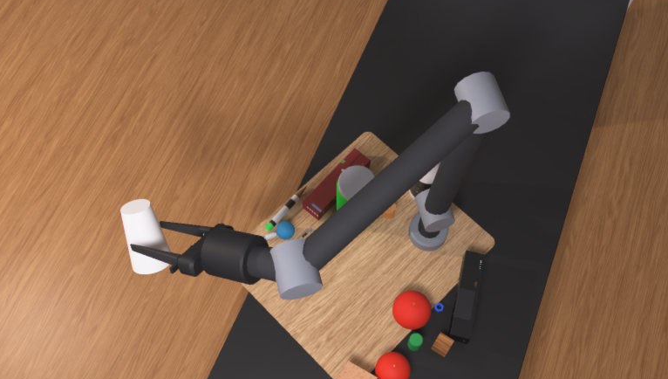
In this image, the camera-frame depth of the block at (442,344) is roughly 1.39 m.
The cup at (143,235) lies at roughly 1.13 m from the camera.
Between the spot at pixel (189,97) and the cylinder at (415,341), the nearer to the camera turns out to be the cylinder at (415,341).
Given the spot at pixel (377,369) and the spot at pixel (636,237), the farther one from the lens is the spot at pixel (636,237).
